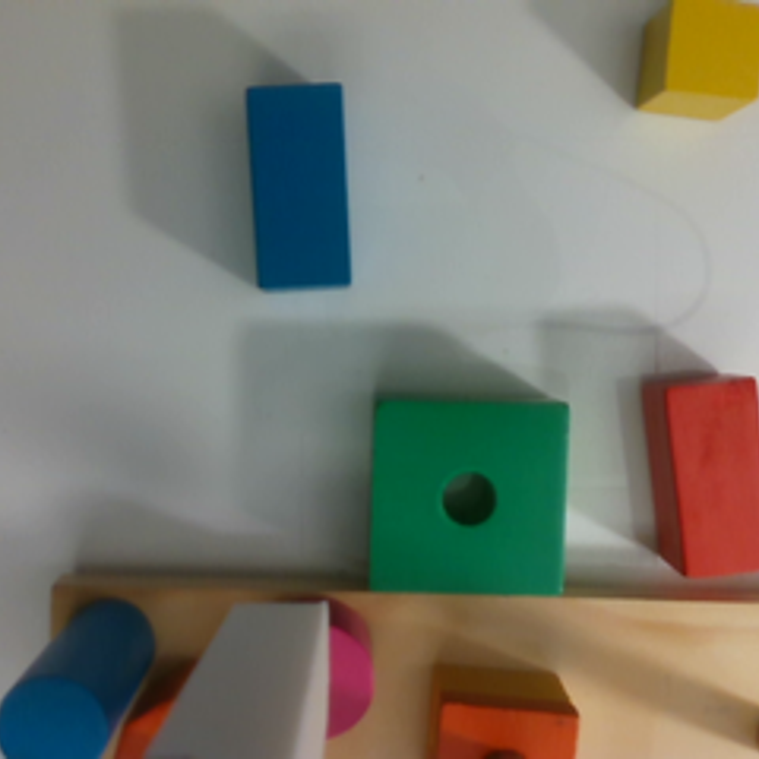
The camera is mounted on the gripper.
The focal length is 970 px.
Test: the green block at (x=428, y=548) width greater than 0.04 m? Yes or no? yes
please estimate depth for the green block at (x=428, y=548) about 30 cm
